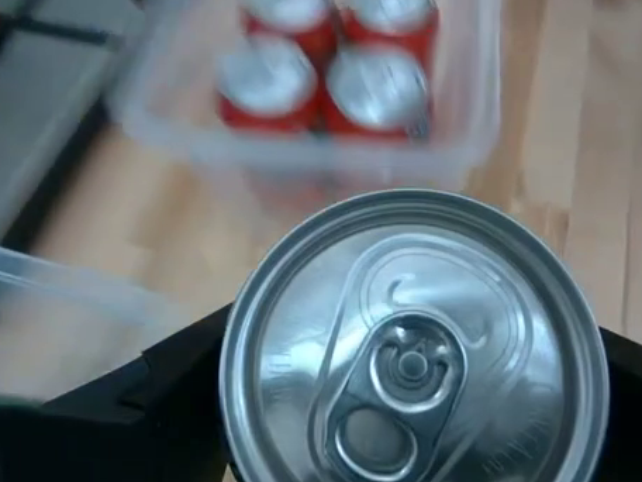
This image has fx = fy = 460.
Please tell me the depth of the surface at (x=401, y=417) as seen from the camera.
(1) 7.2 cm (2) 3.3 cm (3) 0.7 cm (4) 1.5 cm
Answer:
(1) 7.2 cm
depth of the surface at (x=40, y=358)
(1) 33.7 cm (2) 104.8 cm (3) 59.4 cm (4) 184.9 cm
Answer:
(1) 33.7 cm
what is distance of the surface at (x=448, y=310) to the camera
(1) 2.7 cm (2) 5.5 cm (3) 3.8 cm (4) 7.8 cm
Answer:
(4) 7.8 cm
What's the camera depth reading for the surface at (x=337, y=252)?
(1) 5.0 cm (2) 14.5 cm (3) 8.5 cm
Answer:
(3) 8.5 cm
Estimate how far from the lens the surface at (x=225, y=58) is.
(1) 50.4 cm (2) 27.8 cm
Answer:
(2) 27.8 cm
